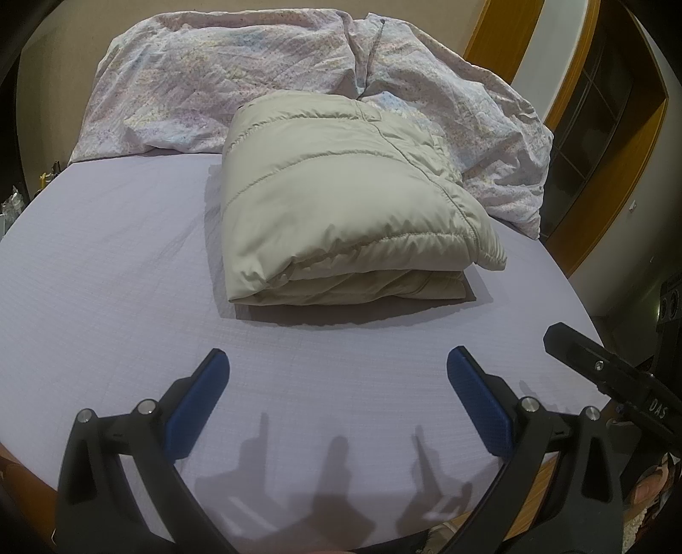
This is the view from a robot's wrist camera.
Who is nearer to the camera, the beige puffy quilted jacket @ (341, 200) or the crumpled floral duvet @ (277, 81)?
Answer:
The beige puffy quilted jacket is closest.
Looking at this photo, is the spot at pixel (390, 493) or the spot at pixel (252, 208) farther from where the picture was taken?
Answer:
The spot at pixel (252, 208), it's more distant.
What depth would a depth sensor at the camera report for the spot at pixel (422, 398)? No need to be exact.
Answer:
Around 20 cm.
Compare the depth of the spot at pixel (437, 289) and the spot at pixel (354, 201); which is closer to the camera?
Answer:
It looks like the spot at pixel (354, 201) is nearer.
Find the distance between the spot at pixel (277, 246) and the camera. No need to be exact.
Answer:
About 18 cm from the camera.
